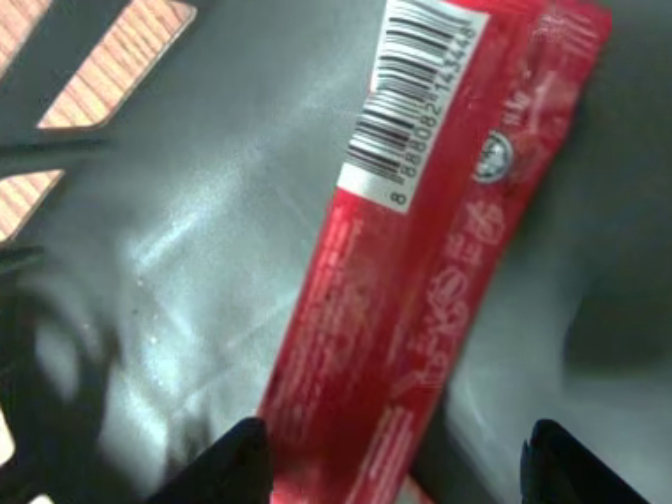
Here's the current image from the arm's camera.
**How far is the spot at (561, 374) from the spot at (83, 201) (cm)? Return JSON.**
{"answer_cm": 9.5}

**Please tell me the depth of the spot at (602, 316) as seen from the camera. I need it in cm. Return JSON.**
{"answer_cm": 9.7}

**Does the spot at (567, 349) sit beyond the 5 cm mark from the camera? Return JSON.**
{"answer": true}

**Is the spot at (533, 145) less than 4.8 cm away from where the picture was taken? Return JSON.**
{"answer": false}

